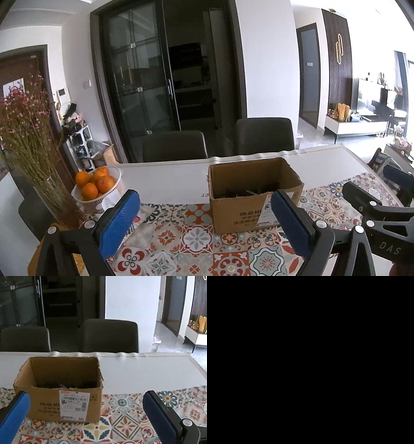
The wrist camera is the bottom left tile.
> Give the depth of the table at column 142, row 373 relative to the camera.
Measured from the camera, the table at column 142, row 373 is 64.6 cm away.
> Determine the additional camera distance of the surface at column 140, row 405 over the surface at column 16, row 428.
The surface at column 140, row 405 sits deeper in the scene than the surface at column 16, row 428, by 41.5 cm.
> Need depth of the surface at column 67, row 409 from the camera.
The estimated depth of the surface at column 67, row 409 from the camera is 37.4 cm.
> Report the point-to-point distance between the table at column 142, row 373 and the surface at column 37, row 314.
A straight line from the table at column 142, row 373 to the surface at column 37, row 314 would be 144.2 cm long.
> For my depth test, please say which of the surface at column 124, row 415 and the surface at column 37, row 314 is the farther object.
Of the surface at column 124, row 415 and the surface at column 37, row 314, the one sitting further away is the surface at column 37, row 314.
> How far apart are the surface at column 67, row 409 and the surface at column 138, row 317 in real space, point to point?
Measured in 3D, the distance from the surface at column 67, row 409 to the surface at column 138, row 317 is 140.8 cm.
> Compare the depth of the surface at column 138, row 317 and the surface at column 164, row 427; which is closer to the camera?
Looking at the surface at column 138, row 317 and the surface at column 164, row 427, the camera sits closer to the surface at column 164, row 427.
